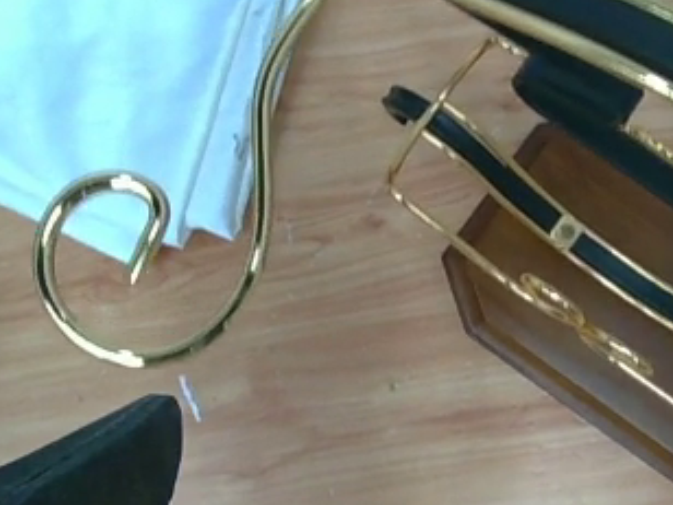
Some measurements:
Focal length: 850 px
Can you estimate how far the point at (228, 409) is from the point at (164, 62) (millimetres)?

186 mm

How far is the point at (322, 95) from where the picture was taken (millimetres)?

478 mm

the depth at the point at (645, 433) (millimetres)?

423 mm

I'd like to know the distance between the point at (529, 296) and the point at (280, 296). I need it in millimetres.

133 mm

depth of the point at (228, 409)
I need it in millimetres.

461 mm

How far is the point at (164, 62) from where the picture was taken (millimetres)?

472 mm

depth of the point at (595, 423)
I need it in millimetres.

430 mm

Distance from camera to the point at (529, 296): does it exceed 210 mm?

yes

